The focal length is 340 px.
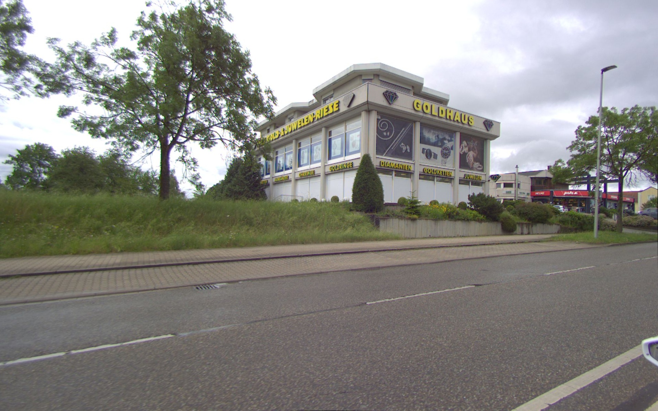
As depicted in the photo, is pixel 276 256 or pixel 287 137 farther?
pixel 287 137

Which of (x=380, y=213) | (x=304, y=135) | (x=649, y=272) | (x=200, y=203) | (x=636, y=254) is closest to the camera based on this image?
(x=649, y=272)

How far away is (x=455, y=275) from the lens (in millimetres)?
8300

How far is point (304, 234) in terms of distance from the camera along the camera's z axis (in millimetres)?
15399

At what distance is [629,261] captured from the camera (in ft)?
35.8

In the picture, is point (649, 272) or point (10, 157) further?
point (10, 157)

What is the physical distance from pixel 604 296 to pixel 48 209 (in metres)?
17.8

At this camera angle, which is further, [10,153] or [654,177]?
[10,153]

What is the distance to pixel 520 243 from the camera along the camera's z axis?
1733cm

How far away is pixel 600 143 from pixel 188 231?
25.0 m

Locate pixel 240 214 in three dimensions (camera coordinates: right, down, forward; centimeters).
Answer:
(-455, 33, 1684)

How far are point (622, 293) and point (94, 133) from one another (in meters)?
17.6

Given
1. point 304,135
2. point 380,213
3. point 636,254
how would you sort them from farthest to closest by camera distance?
point 304,135 > point 380,213 > point 636,254

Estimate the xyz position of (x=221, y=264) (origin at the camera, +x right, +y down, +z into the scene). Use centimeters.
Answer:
(-312, 154, 958)

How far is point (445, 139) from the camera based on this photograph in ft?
103

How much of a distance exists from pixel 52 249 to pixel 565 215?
37.3 metres

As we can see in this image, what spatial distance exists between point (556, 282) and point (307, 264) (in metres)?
6.16

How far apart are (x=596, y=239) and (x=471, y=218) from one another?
23.7ft

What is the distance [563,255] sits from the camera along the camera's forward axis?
1254 centimetres

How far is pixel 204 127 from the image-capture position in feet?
49.2

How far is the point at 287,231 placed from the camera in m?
15.2

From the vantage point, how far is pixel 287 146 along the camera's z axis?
133ft

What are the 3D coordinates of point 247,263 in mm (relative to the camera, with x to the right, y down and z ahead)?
(-2454, 1552, 9881)
